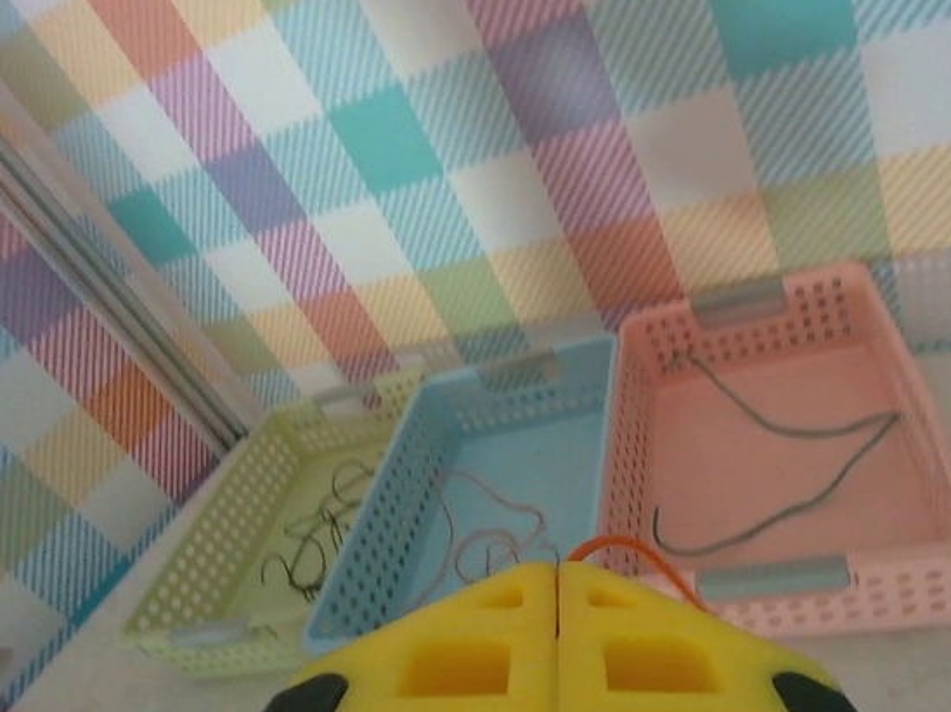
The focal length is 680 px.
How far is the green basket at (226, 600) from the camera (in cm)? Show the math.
Actual size ≈ 29.5 cm
Edges: (198, 677), (338, 389)
Size in the image = √((338 - 198)² + (677 - 389)²) = 320 px
Depth = focal length · actual size / size in the image = 680 · 29.5 / 320 = 62.7 cm
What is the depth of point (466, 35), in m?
0.541
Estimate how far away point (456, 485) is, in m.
0.652
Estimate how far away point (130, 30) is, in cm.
62.6
